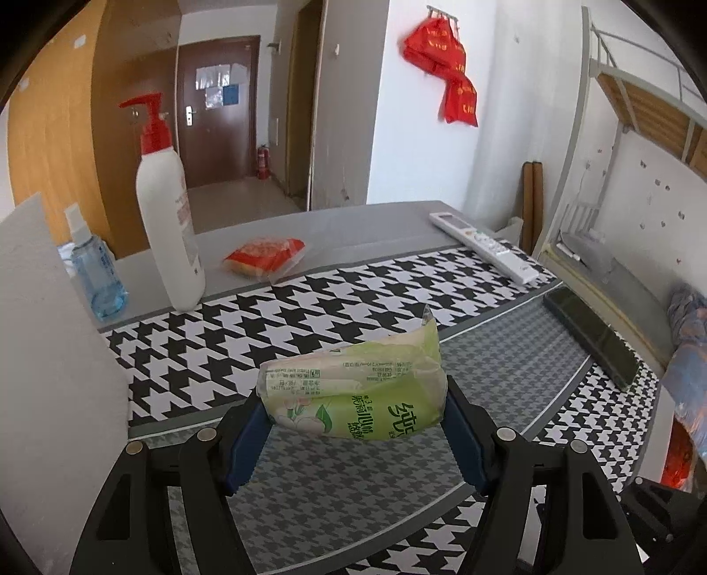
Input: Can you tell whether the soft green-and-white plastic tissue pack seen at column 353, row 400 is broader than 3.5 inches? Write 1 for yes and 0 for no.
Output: 0
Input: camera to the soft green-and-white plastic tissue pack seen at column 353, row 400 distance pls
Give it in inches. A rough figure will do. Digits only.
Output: 4
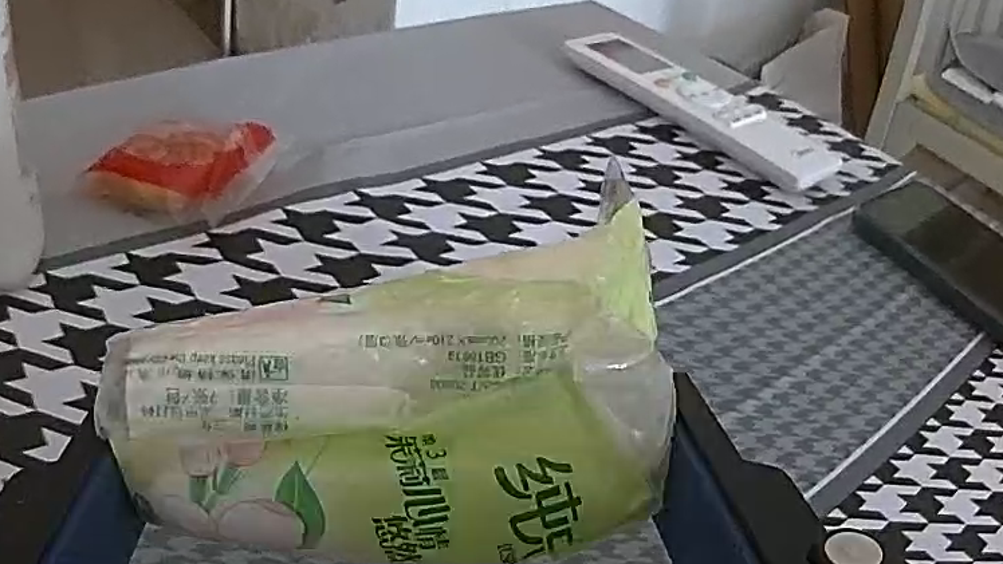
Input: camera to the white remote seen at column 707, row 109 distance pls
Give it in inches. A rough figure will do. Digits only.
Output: 18
